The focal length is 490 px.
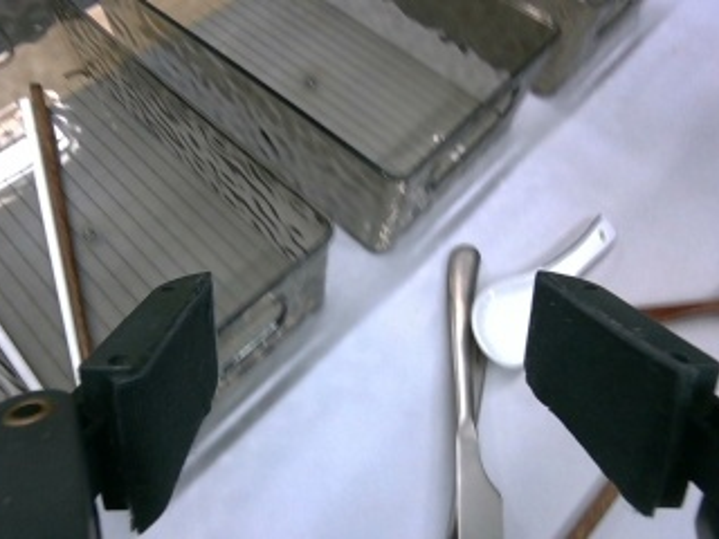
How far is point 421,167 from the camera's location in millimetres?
232

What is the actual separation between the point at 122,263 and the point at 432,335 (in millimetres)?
184

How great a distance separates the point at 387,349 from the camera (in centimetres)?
27.1

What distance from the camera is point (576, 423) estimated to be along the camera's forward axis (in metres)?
0.090

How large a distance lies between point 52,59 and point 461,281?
1.028ft

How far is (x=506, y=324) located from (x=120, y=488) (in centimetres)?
23.0

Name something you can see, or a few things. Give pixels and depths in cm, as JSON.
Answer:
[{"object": "brown chopstick", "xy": [61, 225], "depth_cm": 27.8}, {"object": "metal handle", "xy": [466, 337], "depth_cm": 27.0}, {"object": "white spoon", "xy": [502, 320], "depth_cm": 26.8}]

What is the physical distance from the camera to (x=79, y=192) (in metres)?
0.296

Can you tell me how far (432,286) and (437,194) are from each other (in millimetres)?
57

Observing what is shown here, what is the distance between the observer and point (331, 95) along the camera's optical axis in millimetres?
347

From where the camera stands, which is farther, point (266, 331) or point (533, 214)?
point (533, 214)

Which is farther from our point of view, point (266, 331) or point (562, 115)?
point (562, 115)

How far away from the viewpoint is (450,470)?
246 mm

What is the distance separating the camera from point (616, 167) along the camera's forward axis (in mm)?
341

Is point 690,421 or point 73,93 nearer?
point 690,421

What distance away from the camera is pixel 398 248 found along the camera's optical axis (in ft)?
0.983

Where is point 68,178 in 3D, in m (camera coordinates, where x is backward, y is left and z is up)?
(-0.299, 0.186, 0.058)

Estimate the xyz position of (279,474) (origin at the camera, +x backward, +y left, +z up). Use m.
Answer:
(-0.238, 0.040, -0.101)
